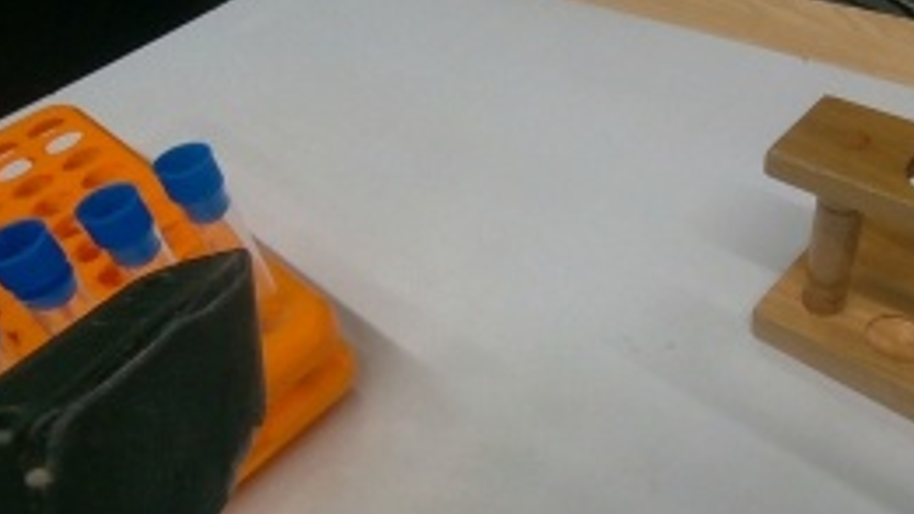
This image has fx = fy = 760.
**In a per-half count of items, which half's total, right or left, does the blue cap seen at (183, 166) add to? Format: JSON**
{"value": "left"}

**Which way should the blue cap seen at (183, 166) slide to get farther from the centre of the photo, right or left? Format: JSON**
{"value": "left"}

